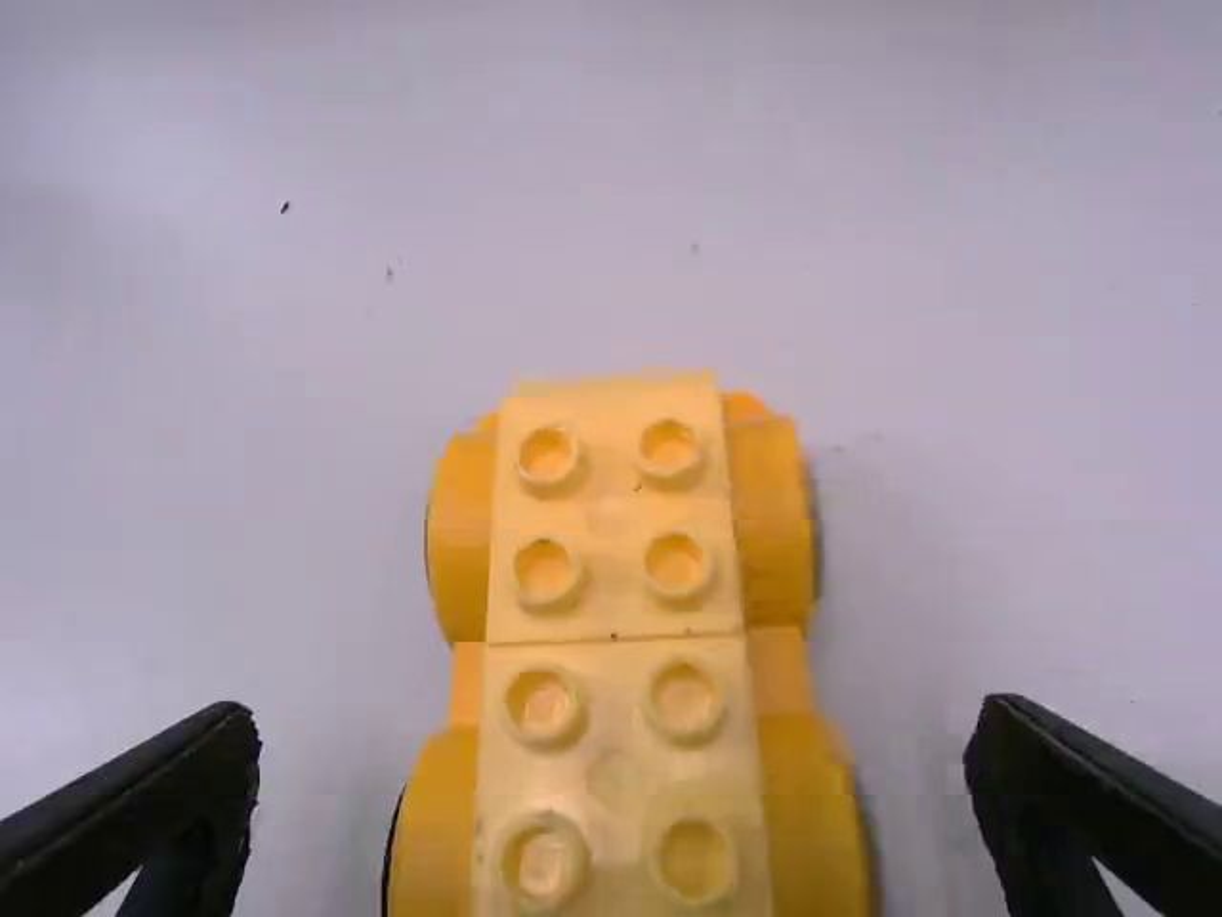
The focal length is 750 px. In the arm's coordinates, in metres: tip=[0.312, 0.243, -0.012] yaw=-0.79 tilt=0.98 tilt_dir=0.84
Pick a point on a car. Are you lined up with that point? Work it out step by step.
Car: at (621, 633)
Spot straight below the gripper: (618, 742)
Offset right in the image ≈ 0.001 m
Offset up in the image ≈ 0.011 m
Image right, in the arm's axes = (cos(yaw), sin(yaw)) = (cos(-0.79), sin(-0.79)) = (0.704, -0.710)
Image up, in the arm's axes = (-sin(yaw), cos(yaw)) = (0.710, 0.704)
Move = offset right · image right + offset up · image up = 0.001 · (0.704, -0.710) + 0.011 · (0.710, 0.704) = (0.009, 0.007) m
Target = tip + move = (0.312, 0.243) + (0.009, 0.007) = (0.321, 0.250) m
Distance to move = √(0.009² + 0.007²) = 0.011 m
Lined up (within 0.02 m)? 0.011 < 0.02, so yes
